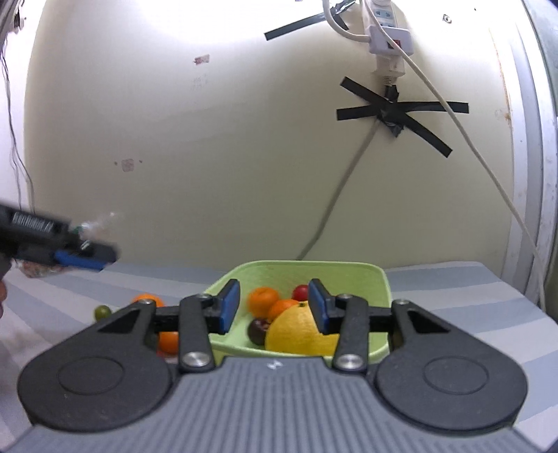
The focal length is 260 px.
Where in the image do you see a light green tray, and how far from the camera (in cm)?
(380, 279), 25.1 cm

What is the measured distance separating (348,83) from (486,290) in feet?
1.215

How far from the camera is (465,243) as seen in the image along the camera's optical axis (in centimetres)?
36.6

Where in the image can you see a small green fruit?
(102, 312)

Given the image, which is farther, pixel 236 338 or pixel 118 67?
pixel 118 67

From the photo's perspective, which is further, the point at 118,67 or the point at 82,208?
the point at 82,208

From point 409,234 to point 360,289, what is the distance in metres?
0.172

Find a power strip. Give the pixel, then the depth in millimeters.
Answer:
(379, 45), 269 millimeters

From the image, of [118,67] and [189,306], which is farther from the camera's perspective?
[118,67]

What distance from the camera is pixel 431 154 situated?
349mm

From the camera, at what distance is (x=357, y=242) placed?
0.410m

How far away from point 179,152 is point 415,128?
0.407m

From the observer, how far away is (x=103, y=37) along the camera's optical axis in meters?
0.414

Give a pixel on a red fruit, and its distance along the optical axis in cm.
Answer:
(300, 292), 28.6 cm

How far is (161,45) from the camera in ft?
1.300

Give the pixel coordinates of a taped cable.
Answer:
(394, 112)

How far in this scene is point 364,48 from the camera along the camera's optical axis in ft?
1.083

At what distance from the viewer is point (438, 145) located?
342mm

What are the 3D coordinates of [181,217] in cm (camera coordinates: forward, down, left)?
(47.0, -1.3, 17.3)

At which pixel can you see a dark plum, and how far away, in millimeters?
[257, 331], 219 millimeters

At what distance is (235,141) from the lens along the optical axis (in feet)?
1.361

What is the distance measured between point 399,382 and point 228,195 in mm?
418

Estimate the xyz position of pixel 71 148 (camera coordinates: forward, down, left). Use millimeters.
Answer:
(503, -196, 525)
